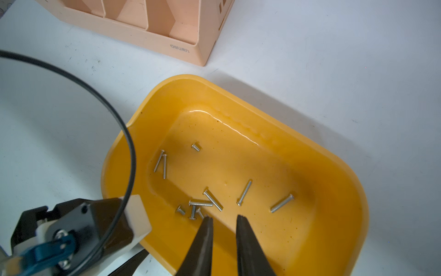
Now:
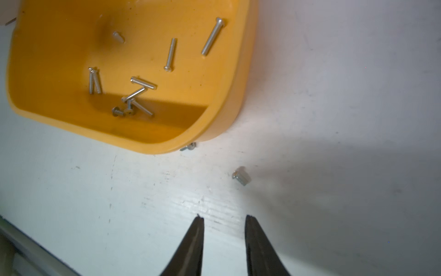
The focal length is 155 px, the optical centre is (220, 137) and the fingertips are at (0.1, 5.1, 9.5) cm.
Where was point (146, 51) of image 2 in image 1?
[221, 170]
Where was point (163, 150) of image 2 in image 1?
out of view
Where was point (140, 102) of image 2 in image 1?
[202, 212]
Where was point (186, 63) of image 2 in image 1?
[254, 206]
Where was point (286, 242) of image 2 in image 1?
out of view
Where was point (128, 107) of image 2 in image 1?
[192, 214]
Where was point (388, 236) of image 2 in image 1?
out of view
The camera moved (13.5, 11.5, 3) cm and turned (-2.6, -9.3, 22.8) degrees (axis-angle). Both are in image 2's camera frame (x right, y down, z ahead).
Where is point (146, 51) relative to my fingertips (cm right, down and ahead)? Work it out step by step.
Match in image 1: (221, 170)
Lens distortion: small
Without the rotation = (221, 170) rotated by (2.6, 9.3, -22.8) degrees = (257, 155)
Disparity in x = 257 - 146 = 111 px
Pixels from centre = 257 - 220 = 37 px
Depth = (focal length * move right - pixels from centre * move ahead) / disparity = (155 * 13.5 - 37 * 3) / 111 = (2092.5 - 111) / 111 = 1981.5 / 111 = 17.9 cm
Right of the camera ≈ -8.6 cm
Down from the camera ≈ -9.3 cm
From the fingertips = (right, down, depth) - fingertips = (-8.6, -9.3, 17.9) - (0.1, 5.1, 9.5) = (-8.7, -14.4, 8.4) cm
Is that point where the fingertips would close? no
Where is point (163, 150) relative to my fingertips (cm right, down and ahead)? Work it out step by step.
Match in image 1: out of view, so can't triangulate
Depth ≈ 8.3 cm
Right of the camera = (x - centre x) * depth / focal length = (163 - 220) * 8.3 / 155 = -3.1 cm
Down from the camera = (y - centre y) * depth / focal length = (150 - 137) * 8.3 / 155 = 0.7 cm
From the fingertips = (right, down, depth) - fingertips = (-3.1, 0.7, 8.3) - (0.1, 5.1, 9.5) = (-3.2, -4.4, -1.2) cm
Is that point where the fingertips would close? no
